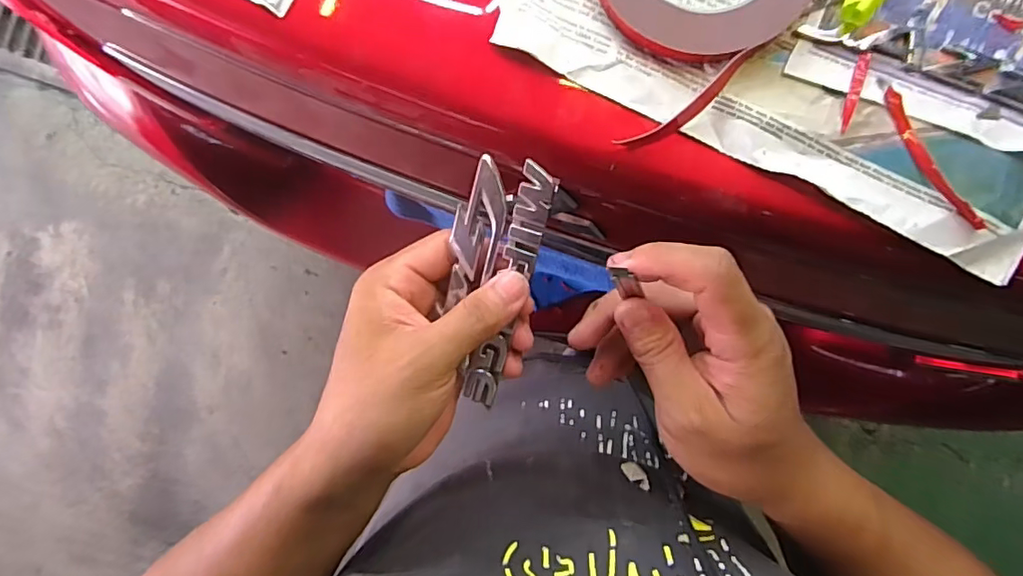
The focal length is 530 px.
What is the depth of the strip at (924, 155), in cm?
28.4
